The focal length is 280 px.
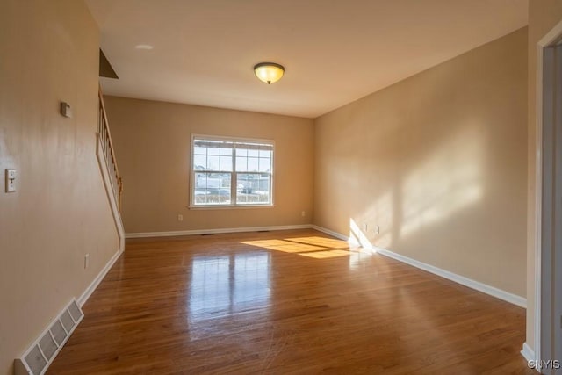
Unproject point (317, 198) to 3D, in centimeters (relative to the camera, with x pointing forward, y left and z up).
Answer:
(665, -88, -25)

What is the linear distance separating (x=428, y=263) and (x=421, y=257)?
0.11 m

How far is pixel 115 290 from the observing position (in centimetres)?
285

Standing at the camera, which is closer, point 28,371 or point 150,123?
point 28,371

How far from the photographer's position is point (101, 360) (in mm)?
1762

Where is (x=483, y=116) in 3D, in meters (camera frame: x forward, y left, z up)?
(3.02, -2.22, 0.78)

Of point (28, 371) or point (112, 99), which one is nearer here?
point (28, 371)

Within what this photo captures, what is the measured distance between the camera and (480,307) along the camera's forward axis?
2629 mm

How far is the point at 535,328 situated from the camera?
5.85ft

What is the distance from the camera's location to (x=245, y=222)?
6242mm

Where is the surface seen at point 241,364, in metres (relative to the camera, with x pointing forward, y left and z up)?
(1.75, 0.25, -1.12)

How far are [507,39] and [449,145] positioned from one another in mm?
1182

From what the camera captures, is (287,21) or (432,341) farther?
(287,21)

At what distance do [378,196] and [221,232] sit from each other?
3.32m

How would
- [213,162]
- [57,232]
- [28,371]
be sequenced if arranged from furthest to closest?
1. [213,162]
2. [57,232]
3. [28,371]

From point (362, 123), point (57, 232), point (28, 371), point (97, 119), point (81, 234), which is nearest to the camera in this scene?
point (28, 371)

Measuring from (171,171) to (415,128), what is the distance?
4522 mm

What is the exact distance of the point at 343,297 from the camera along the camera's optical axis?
9.21ft

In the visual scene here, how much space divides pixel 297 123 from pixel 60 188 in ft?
17.2

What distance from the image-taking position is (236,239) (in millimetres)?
5422

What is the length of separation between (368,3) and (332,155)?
12.4ft

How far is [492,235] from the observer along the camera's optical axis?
2.96 metres

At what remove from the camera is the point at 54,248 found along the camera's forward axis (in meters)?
1.99
